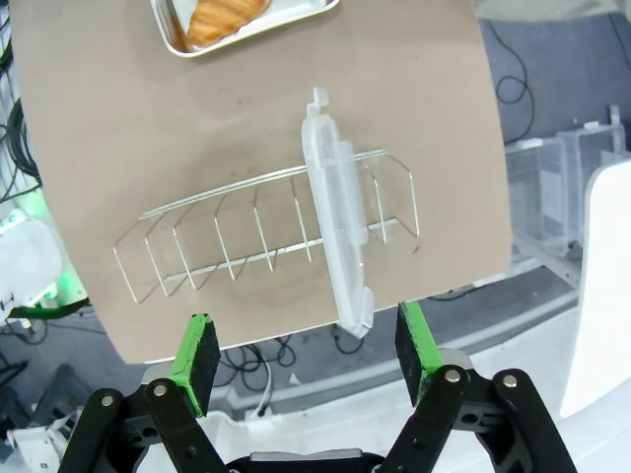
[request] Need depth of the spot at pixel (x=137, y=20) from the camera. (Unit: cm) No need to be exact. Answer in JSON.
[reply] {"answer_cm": 33}
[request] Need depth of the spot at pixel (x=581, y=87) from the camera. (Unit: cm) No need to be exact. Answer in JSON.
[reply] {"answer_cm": 120}
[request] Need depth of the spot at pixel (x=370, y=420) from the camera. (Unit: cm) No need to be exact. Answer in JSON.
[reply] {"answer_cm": 140}
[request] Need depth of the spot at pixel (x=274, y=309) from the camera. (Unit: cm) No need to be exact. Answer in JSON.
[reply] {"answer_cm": 46}
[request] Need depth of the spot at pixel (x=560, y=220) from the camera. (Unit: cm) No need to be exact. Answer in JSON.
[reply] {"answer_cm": 130}
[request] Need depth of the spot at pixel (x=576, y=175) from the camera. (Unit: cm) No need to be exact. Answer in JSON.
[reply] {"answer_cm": 124}
